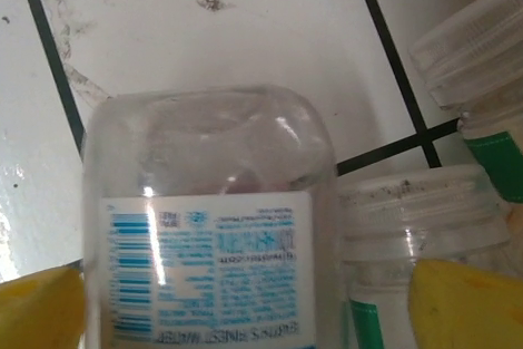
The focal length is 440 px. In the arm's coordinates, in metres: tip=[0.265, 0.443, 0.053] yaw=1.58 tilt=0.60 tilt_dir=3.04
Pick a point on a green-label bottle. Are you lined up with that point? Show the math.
Green-label bottle: at (413, 231)
Where the gripper would land if it went straight down: (233, 256)
Offset right in the image ≈ 0.040 m
Offset up in the image ≈ 0.010 m
Image right, in the arm's axes = (cos(yaw), sin(yaw)) = (cos(1.58), sin(1.58)) = (-0.009, 1.000)
Image up, in the arm's axes = (-sin(yaw), cos(yaw)) = (-1.000, -0.009)
Move = offset right × image right + offset up × image up = 0.040 × (-0.009, 1.000) + 0.010 × (-1.000, -0.009) = (-0.010, 0.040) m
New position = tip + move = (0.265, 0.443) + (-0.010, 0.040) = (0.255, 0.483) m
Length of the move = √((-0.010)² + 0.040²) = 0.041 m
Lined up (within 0.02 m)? 0.041 ≥ 0.02, so no
